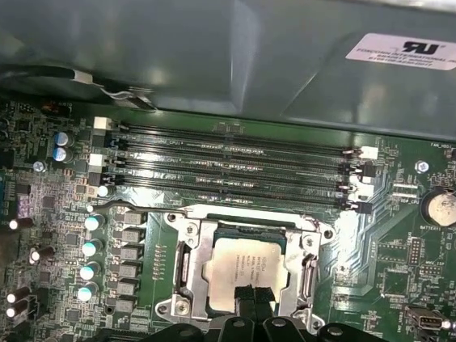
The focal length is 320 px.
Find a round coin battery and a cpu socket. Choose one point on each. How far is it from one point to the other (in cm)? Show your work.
Round coin battery: pixel (442, 208), depth ≈ 19.0 cm
Cpu socket: pixel (190, 263), depth ≈ 18.8 cm
Difference in the image plane ≈ 15.4 cm
Depth difference = 19.0 − 18.8 = 0.2 cm
Total distance = √(difference in the image plane² + depth difference²) = √(15.4² + 0.2²) = 15.4 cm
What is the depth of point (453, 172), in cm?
19.6
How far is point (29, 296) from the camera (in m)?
0.187
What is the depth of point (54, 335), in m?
0.194
